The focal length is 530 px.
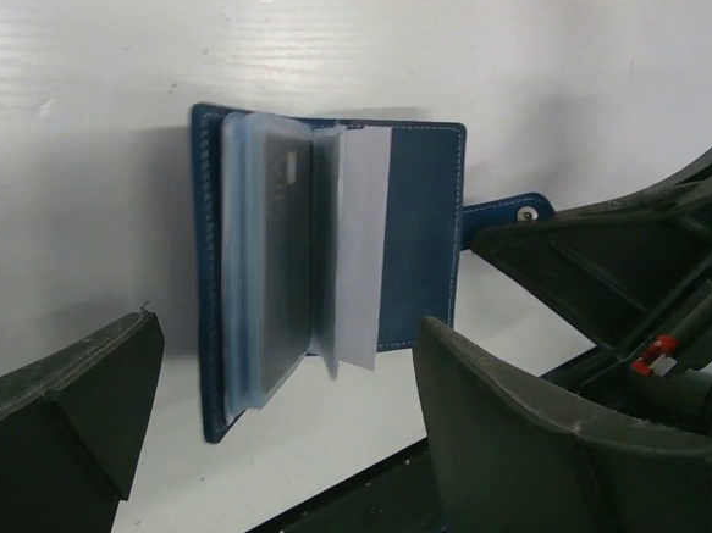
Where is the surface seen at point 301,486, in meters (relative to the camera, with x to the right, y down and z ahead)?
(-0.027, 0.106, 0.254)

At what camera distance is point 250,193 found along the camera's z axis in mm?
151

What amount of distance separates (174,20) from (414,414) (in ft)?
0.755

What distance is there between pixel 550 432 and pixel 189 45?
0.554 ft

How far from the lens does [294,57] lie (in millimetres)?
209

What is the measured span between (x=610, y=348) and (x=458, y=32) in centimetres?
16.6

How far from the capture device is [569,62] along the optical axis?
340mm

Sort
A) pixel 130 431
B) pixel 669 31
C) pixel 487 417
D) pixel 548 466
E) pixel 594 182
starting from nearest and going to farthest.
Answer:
pixel 548 466, pixel 487 417, pixel 130 431, pixel 594 182, pixel 669 31

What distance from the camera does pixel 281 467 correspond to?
244mm

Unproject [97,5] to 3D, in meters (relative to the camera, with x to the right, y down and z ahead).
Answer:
(-0.081, -0.082, 0.157)

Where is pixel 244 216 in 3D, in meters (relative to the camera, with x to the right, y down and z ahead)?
(-0.033, -0.015, 0.152)

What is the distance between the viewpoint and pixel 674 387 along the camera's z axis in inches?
17.18

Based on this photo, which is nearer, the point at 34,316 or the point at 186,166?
the point at 34,316

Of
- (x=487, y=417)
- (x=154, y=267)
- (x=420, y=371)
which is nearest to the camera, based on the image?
(x=487, y=417)

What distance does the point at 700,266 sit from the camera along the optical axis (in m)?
0.226

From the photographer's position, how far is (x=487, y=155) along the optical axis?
0.302 m

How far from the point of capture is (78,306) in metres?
0.170

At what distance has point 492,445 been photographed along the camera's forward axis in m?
0.088

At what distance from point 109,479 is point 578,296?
21.6cm

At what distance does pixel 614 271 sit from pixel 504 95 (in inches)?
4.58

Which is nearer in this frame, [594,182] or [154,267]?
[154,267]

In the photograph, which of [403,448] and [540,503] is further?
[403,448]

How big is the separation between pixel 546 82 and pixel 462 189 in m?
0.128
